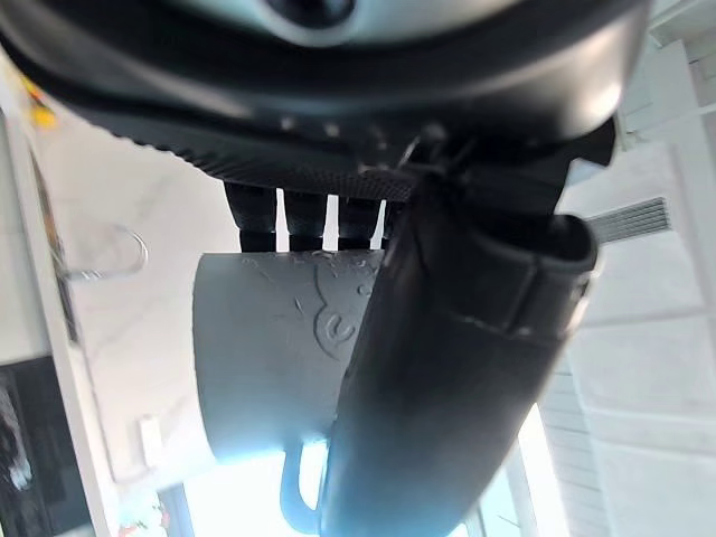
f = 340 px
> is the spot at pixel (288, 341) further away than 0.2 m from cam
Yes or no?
No
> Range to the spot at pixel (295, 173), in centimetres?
6.7 cm
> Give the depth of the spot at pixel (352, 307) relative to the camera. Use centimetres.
10.2 cm
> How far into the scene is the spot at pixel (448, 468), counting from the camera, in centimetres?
6.4 cm
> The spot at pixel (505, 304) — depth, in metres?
0.049 m
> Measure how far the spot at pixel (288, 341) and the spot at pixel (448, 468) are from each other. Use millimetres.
53 mm
